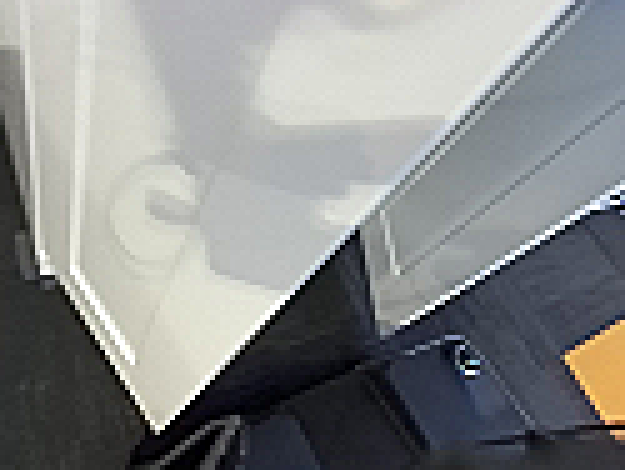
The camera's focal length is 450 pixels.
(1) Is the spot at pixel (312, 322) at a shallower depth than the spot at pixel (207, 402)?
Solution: no
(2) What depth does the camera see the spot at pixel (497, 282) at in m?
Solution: about 1.480 m
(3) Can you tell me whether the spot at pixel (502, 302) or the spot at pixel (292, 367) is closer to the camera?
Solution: the spot at pixel (292, 367)
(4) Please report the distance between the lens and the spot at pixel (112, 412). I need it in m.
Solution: about 0.796 m
